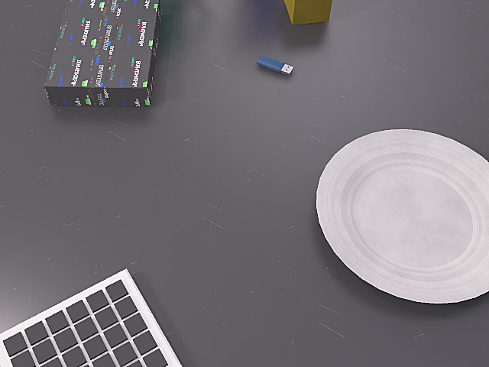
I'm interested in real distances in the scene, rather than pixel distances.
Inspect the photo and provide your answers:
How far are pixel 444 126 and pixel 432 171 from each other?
7.4 centimetres

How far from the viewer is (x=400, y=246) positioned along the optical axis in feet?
1.922

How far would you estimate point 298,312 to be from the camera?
1.801ft

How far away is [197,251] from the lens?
583mm

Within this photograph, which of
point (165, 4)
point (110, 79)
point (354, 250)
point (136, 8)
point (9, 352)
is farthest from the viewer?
point (165, 4)

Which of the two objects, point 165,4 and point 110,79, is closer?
point 110,79

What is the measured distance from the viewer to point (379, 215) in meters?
0.606

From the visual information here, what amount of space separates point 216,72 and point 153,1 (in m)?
0.127

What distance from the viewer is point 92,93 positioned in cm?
67.3

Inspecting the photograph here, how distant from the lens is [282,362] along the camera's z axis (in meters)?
0.522

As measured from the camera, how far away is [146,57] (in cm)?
69.3

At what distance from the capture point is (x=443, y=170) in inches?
25.03

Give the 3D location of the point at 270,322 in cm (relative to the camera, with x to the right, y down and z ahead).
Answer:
(2.4, 12.6, 54.3)

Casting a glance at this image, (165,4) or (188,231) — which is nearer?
(188,231)

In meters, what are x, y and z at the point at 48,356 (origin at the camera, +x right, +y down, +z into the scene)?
(-0.165, 0.146, 0.504)

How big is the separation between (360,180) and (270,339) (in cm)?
19.6

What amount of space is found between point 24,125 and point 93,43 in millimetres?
125
